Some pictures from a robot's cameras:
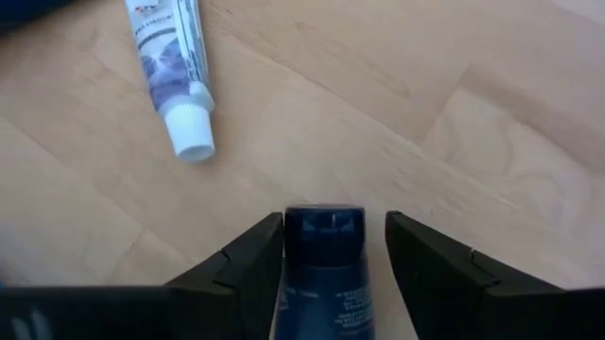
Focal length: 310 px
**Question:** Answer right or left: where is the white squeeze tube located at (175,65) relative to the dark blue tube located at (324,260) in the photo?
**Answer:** left

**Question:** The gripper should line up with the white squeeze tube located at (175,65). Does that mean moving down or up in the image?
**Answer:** up

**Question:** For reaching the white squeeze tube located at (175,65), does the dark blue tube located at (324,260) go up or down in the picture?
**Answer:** up

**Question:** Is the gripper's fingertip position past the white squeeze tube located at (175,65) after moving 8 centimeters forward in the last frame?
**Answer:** Yes.

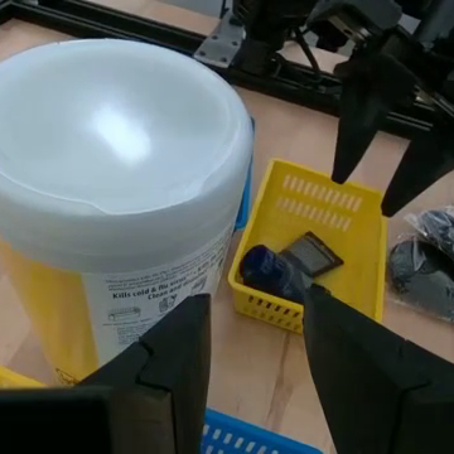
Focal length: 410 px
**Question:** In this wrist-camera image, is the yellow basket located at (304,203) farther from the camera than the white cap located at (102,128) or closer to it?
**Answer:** farther

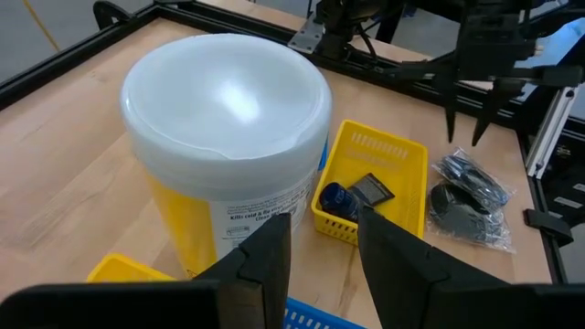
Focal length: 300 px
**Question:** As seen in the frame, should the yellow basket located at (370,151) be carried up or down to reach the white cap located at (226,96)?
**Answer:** up

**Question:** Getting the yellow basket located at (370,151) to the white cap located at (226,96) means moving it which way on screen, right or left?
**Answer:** left

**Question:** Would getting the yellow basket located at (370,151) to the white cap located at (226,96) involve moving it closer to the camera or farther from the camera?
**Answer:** closer

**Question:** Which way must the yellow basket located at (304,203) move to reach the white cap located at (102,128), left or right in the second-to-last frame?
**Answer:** left

